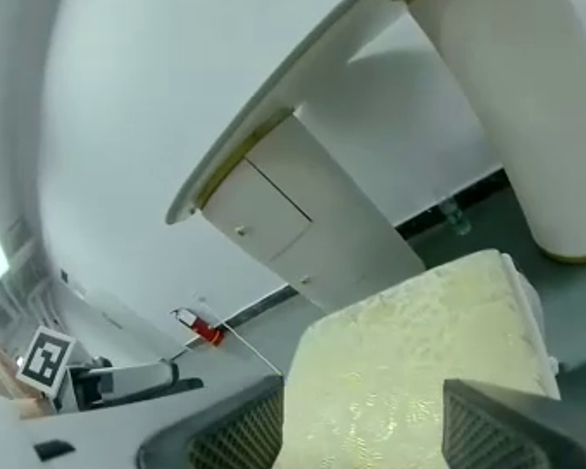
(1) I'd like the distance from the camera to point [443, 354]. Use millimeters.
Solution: Somewhere near 217 millimeters.
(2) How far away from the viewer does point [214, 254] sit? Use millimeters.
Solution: 1509 millimeters.
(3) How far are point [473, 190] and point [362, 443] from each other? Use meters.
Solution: Straight line: 0.937 meters.
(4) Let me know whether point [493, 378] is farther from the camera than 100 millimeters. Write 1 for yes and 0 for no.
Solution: 1
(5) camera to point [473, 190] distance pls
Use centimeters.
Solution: 81.8 centimeters.
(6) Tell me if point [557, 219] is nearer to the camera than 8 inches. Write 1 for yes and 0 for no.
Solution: 0
